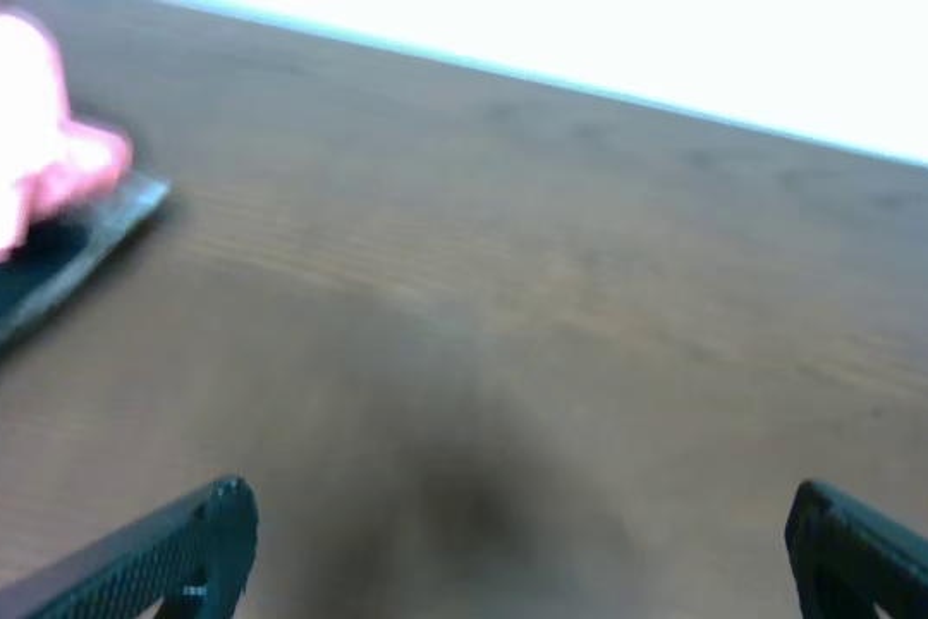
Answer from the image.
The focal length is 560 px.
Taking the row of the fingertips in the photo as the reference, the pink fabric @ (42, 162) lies above it.
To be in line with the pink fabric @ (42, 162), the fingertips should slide 20 centimeters to the left.
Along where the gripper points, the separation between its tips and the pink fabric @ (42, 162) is 17 centimeters.
